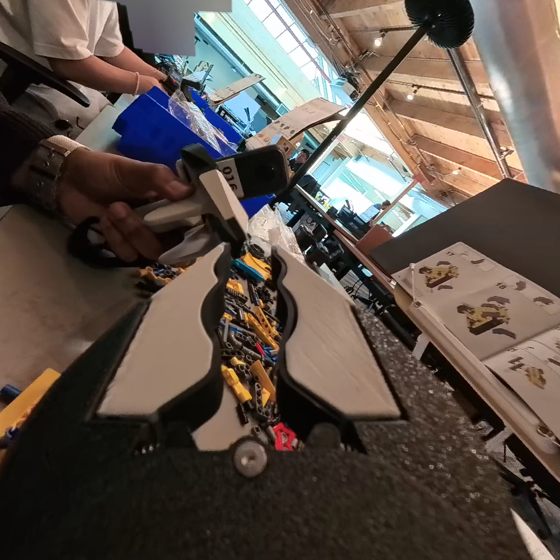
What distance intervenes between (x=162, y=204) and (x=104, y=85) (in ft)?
2.986

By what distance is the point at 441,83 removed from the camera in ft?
15.083

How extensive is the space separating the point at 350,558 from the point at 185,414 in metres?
0.040

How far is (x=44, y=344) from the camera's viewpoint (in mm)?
160

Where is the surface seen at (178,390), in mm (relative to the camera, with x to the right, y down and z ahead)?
(-24, 26, 66)

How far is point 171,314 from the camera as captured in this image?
0.289 feet

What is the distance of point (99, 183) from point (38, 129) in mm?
70

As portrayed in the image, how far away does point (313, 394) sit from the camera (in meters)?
0.069

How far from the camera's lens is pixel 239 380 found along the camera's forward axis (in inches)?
10.38

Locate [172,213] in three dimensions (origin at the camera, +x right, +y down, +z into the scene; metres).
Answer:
(-0.071, -0.043, 0.178)

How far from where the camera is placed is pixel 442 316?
43.8cm

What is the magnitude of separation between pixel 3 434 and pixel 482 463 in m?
0.169

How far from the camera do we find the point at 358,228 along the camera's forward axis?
3485mm

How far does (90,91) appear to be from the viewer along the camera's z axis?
0.984 meters

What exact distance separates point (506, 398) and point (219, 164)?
1.309ft

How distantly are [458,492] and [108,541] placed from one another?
0.191ft

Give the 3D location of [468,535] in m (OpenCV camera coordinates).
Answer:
(0.028, 0.038, 0.047)

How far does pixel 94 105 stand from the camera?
3.264 feet
